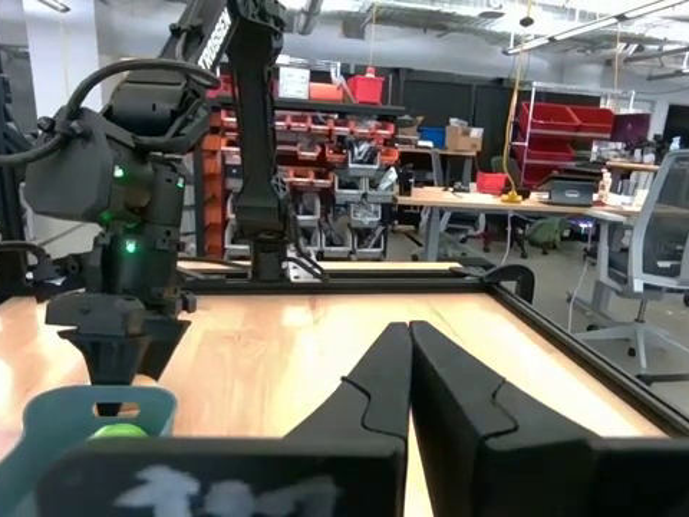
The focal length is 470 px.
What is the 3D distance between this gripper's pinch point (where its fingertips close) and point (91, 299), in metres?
0.30

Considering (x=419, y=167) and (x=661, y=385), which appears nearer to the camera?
(x=661, y=385)

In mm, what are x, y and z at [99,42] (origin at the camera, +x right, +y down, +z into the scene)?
(-2329, -2059, 4463)

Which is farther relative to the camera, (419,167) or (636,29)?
(636,29)

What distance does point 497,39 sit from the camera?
15.069ft

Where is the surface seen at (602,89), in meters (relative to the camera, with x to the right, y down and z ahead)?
(2.469, -1.615, 4.322)

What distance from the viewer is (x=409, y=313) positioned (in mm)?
661

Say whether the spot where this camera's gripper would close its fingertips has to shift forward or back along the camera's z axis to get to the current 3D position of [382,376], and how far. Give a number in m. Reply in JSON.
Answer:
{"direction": "back", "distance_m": 0.035}

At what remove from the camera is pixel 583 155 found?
140.46 inches

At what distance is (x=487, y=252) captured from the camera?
3.62 metres

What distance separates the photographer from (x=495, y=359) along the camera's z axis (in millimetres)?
533

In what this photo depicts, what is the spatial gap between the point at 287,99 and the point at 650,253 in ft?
5.72

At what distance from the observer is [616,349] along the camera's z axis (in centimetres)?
234.7

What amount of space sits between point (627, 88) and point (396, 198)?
3956 mm

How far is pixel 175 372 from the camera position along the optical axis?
0.48m

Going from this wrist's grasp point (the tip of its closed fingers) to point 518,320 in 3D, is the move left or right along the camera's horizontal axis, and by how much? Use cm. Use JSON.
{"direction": "right", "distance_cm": 23.3}

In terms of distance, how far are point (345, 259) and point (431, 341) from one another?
2035 millimetres

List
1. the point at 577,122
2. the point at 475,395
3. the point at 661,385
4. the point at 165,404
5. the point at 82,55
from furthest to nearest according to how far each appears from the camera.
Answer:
the point at 82,55
the point at 577,122
the point at 661,385
the point at 165,404
the point at 475,395

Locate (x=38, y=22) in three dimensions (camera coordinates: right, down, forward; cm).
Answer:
(-279.1, -215.2, 428.5)

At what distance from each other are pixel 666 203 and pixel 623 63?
11.306ft

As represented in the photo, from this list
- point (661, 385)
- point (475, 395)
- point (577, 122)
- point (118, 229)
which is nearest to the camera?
point (475, 395)

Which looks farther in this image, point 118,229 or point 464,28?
point 464,28

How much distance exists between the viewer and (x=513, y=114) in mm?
3575

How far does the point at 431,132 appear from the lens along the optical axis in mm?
3579

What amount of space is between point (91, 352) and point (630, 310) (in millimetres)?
2988

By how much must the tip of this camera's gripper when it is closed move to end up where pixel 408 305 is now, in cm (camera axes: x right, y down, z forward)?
(8.2, 5.1, 58.4)

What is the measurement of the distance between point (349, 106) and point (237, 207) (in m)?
1.43
